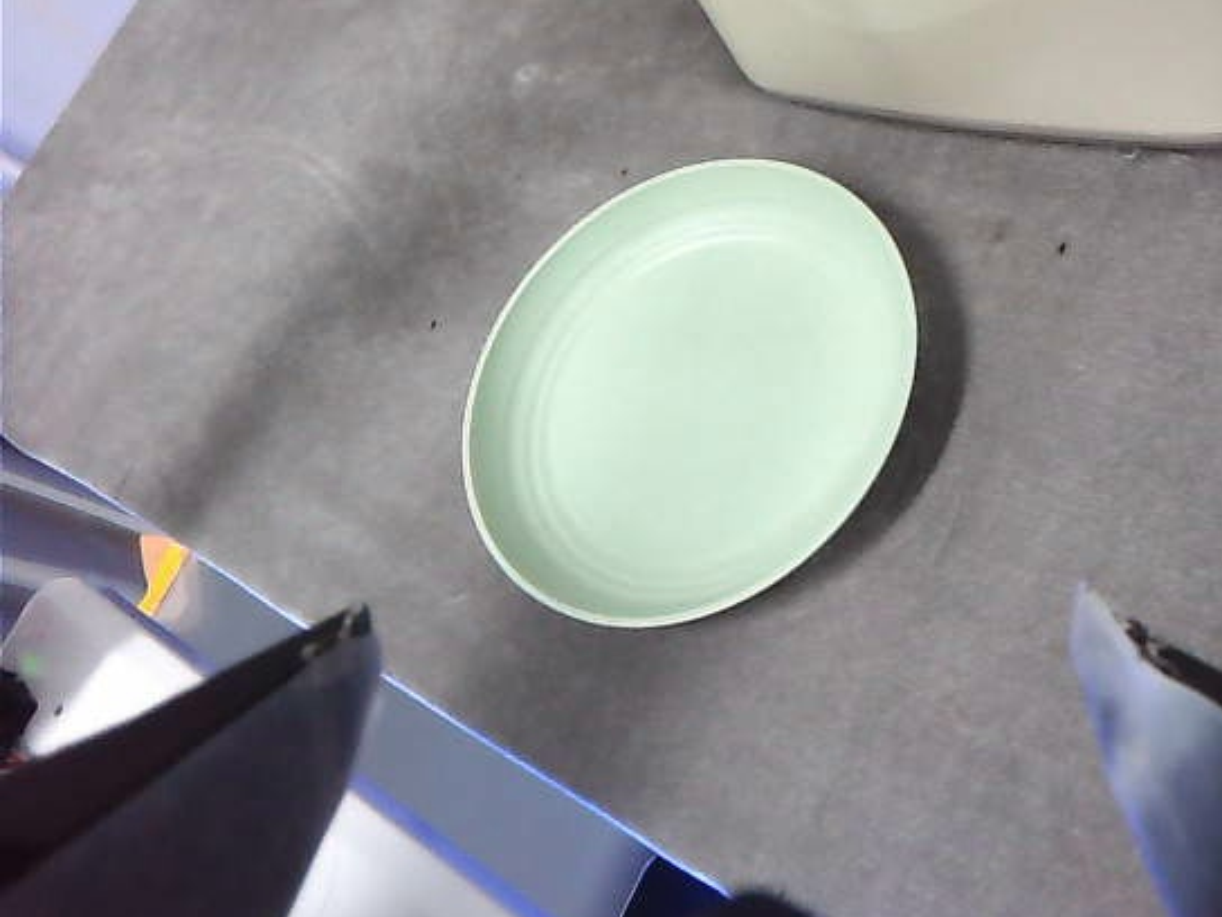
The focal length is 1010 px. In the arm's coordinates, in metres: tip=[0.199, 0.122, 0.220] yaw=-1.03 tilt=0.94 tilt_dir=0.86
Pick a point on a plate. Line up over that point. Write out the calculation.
Plate: pixel (697, 385)
Spot straight below the gripper: (1005, 837)
Offset right in the picture ~ -0.100 m
Offset up in the picture ~ 0.173 m
Picture right, in the arm's axes = (cos(yaw), sin(yaw)) = (cos(-1.03), sin(-1.03)) = (0.515, -0.857)
Picture up, in the arm's axes = (-sin(yaw), cos(yaw)) = (0.857, 0.515)
Move = offset right * picture right + offset up * picture up = -0.100 * (0.515, -0.857) + 0.173 * (0.857, 0.515) = (0.097, 0.175) m
Target = tip + move = (0.199, 0.122) + (0.097, 0.175) = (0.296, 0.297) m
Length of the move = sqrt(0.097**2 + 0.175**2) = 0.200 m
Lined up already (within 0.02 m)? 0.200 >= 0.02, so no
